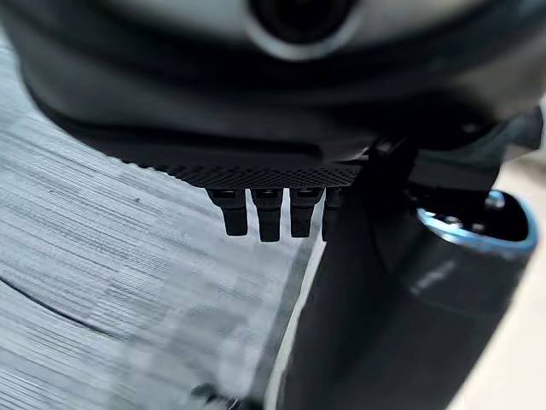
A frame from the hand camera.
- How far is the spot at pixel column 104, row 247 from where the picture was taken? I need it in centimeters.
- 68.7 cm
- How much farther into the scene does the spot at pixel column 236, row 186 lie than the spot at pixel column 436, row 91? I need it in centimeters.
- 4.6 cm
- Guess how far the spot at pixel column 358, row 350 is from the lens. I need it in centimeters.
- 6.4 cm
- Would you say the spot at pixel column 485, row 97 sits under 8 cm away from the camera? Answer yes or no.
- yes
